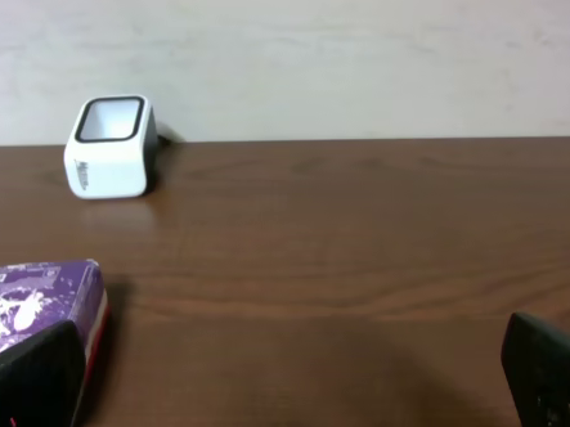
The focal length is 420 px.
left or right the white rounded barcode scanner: left
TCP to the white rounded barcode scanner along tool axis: 37 cm
